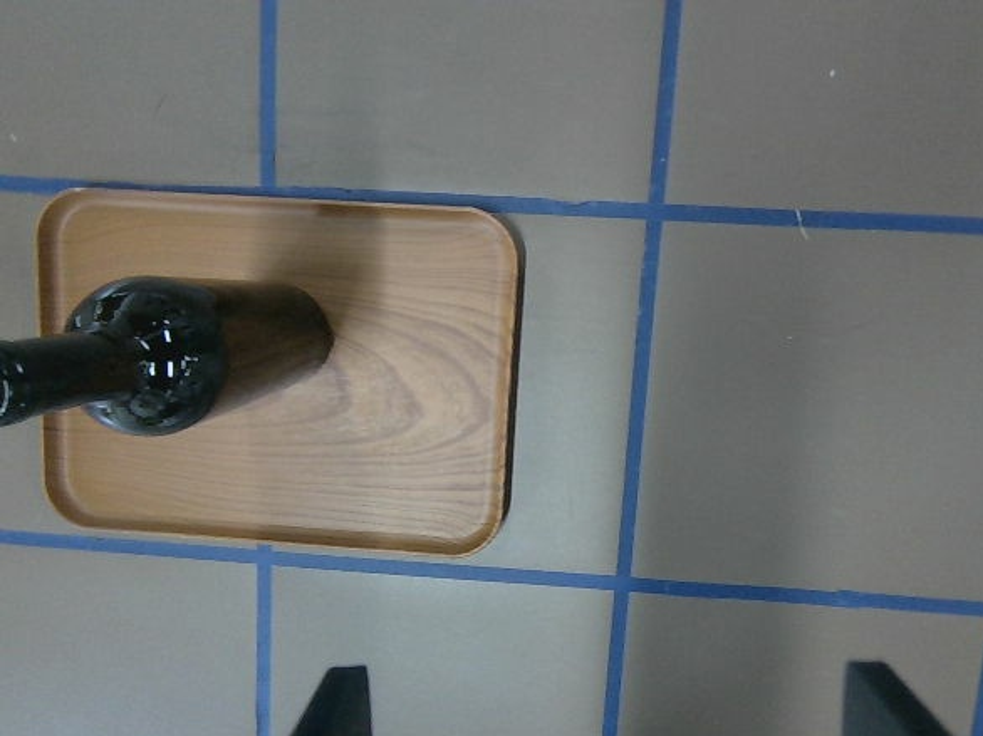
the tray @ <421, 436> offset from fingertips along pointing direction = 34.1 centimeters
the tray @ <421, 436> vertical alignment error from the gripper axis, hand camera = Up by 0.1 centimeters
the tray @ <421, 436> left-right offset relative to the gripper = Left by 9.0 centimeters
